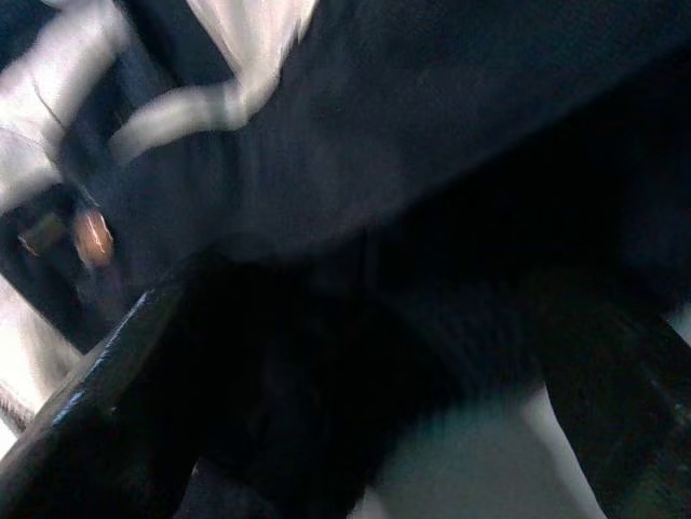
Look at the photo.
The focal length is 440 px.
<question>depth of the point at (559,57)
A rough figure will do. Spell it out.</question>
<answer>Seventy millimetres.</answer>
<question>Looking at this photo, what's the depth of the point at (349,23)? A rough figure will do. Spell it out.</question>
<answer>Eighty-one millimetres.</answer>
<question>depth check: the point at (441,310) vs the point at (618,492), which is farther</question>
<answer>The point at (441,310).</answer>
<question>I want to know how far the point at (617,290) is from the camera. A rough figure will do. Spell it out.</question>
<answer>Seventy-one millimetres.</answer>
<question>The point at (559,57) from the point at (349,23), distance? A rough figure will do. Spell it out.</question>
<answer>Thirty-seven millimetres.</answer>
